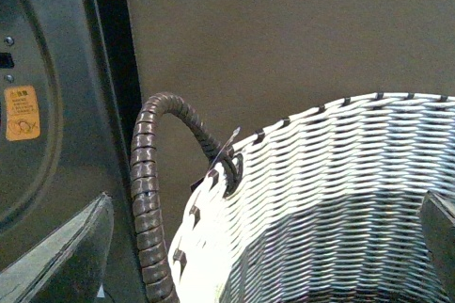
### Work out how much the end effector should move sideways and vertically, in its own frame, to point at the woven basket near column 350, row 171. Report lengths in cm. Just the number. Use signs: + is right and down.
+11.9, +17.4

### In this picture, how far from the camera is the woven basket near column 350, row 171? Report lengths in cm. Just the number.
39.1

